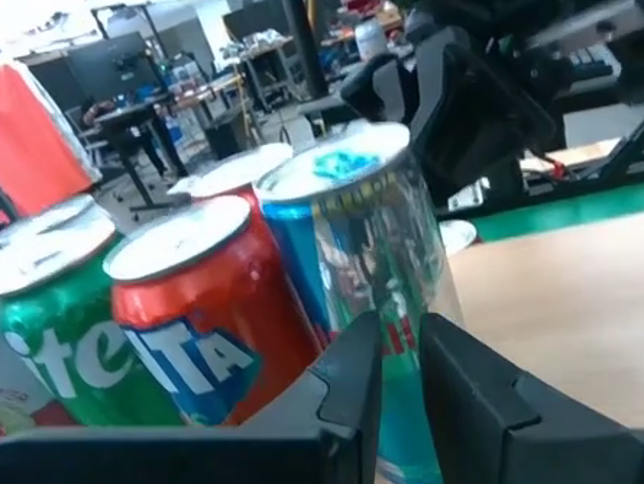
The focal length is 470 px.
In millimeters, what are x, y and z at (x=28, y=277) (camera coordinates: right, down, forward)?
(-113, 14, 188)

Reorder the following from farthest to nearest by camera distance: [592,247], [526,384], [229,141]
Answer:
[229,141], [592,247], [526,384]

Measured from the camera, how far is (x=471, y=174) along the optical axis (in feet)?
0.60

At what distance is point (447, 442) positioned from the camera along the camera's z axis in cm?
8.0

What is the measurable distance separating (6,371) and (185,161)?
4.85 metres

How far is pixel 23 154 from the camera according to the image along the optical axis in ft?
15.22

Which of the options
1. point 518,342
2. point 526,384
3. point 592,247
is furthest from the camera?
point 592,247

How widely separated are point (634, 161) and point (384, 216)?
0.64 meters

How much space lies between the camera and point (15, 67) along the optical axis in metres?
4.67

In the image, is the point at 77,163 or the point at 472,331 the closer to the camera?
the point at 472,331

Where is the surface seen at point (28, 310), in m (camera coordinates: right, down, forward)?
(-0.112, 0.026, 0.186)

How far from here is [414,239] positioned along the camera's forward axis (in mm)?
138

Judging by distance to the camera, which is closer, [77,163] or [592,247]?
[592,247]

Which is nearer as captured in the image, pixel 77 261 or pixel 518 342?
pixel 77 261

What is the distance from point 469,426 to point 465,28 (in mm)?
153

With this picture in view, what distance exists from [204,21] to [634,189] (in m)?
4.96

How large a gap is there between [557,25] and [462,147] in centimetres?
5.2

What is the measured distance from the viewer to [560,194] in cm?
63.1

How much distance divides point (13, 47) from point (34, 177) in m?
1.18

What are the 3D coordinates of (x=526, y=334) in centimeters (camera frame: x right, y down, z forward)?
(10.6, 4.8, 23.5)

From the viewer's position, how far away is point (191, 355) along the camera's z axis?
0.516 ft

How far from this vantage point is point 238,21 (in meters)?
4.83

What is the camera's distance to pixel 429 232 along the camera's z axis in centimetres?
14.3
